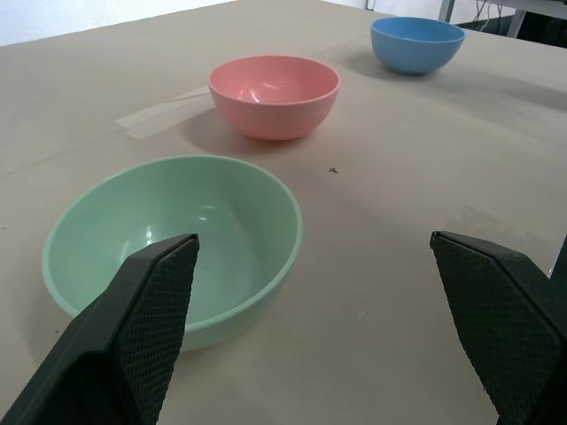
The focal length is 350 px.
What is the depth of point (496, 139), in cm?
35.6
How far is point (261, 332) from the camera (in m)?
0.192
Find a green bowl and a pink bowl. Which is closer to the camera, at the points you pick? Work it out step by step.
Green bowl: pixel (229, 251), depth ~ 22.9 cm
Pink bowl: pixel (273, 94), depth ~ 40.6 cm
Depths: 22.9 < 40.6
Closer to the camera: green bowl
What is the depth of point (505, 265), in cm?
7.3
